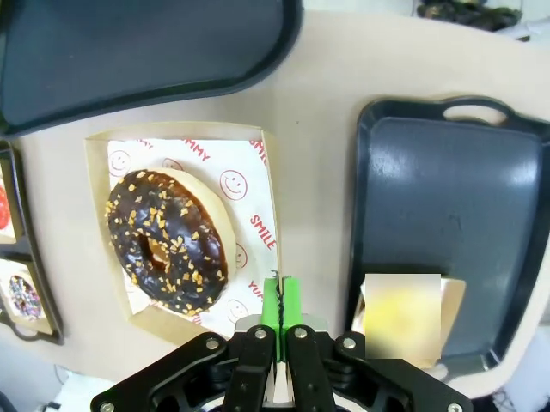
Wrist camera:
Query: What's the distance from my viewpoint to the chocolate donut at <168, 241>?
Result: The picture puts the chocolate donut at <168, 241> at a depth of 6.4 inches.
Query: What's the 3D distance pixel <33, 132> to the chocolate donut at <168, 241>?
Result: A string stretched from pixel <33, 132> to the chocolate donut at <168, 241> would measure 15.0 inches.
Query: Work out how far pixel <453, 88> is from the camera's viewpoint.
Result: From the lens, pixel <453, 88> is about 11.6 inches away.
